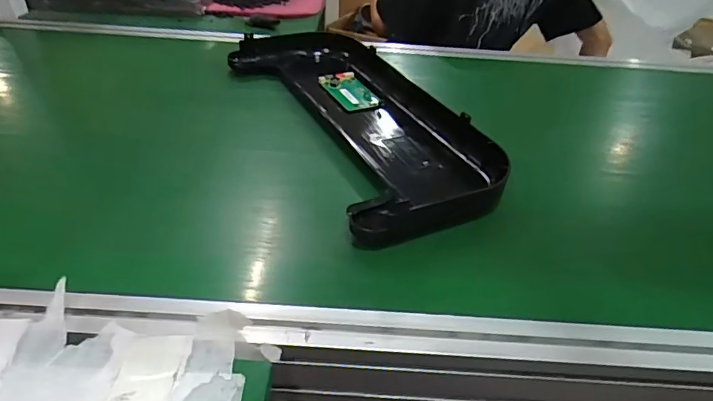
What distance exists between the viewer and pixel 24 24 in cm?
94.0

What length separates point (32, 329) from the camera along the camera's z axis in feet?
1.224

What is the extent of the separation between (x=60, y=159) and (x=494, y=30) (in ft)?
3.252

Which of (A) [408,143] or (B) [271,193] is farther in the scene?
(B) [271,193]

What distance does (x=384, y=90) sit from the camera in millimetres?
756

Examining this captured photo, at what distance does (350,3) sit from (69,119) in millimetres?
1581

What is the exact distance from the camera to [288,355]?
1.302ft

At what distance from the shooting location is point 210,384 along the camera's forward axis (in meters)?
0.357

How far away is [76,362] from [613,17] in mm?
1359

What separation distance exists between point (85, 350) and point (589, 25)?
4.394 ft

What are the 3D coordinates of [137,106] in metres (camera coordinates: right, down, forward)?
(-0.460, -0.198, 1.041)

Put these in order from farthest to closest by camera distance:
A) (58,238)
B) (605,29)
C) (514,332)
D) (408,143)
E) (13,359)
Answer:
(605,29) > (58,238) > (408,143) > (514,332) > (13,359)

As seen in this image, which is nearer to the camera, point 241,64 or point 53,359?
point 53,359

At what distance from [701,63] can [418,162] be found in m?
1.273

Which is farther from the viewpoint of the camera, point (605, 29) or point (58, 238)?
point (605, 29)

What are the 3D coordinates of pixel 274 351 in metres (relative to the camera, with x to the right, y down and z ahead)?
(-0.064, 0.117, 0.385)

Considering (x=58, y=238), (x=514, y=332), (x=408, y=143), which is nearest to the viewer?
(x=514, y=332)

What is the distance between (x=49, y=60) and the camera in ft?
3.175

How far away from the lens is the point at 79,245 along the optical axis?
1.088 m

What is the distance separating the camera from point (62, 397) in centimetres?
33.4

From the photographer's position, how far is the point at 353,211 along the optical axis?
19.57 inches

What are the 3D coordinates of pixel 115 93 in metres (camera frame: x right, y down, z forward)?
(-0.497, -0.221, 1.022)

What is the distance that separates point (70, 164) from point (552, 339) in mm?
1029
